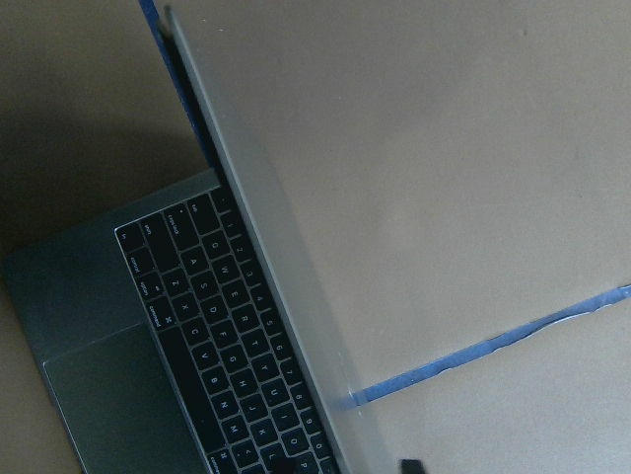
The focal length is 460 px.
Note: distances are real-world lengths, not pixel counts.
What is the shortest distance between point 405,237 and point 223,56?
0.615ft

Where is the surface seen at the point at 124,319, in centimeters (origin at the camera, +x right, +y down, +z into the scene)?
(-14.0, 5.8, 33.6)

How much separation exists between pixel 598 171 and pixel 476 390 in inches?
7.00

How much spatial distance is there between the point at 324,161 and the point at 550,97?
16.6 cm

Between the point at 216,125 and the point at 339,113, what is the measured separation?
0.23m

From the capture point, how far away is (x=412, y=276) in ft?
1.09

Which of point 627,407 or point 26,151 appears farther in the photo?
point 26,151

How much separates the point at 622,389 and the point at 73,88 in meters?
0.46

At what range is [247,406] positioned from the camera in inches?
12.90

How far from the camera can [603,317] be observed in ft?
1.06

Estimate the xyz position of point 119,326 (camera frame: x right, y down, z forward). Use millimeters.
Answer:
(-144, 63, 336)

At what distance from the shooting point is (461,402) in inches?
13.02

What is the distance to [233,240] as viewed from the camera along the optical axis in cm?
32.9

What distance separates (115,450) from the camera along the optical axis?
338 mm

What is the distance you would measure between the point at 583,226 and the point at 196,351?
0.947 ft

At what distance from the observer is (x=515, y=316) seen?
0.33 meters

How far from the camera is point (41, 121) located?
34.4 centimetres

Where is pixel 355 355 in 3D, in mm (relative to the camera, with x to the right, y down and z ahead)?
(29, 84, 334)

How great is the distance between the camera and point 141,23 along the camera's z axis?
1.112ft
